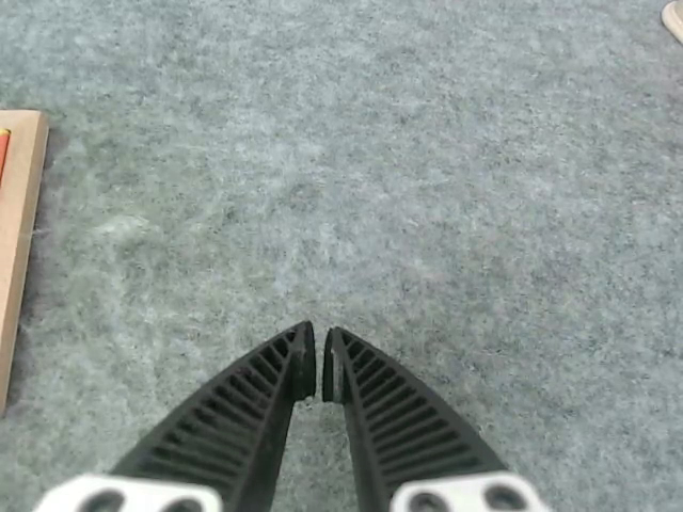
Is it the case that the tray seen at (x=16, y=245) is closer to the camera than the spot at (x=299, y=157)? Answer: yep
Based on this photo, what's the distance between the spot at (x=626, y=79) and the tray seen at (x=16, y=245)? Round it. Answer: 29 cm
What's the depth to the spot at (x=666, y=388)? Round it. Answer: 18 cm
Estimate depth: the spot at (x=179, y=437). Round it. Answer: 9 cm
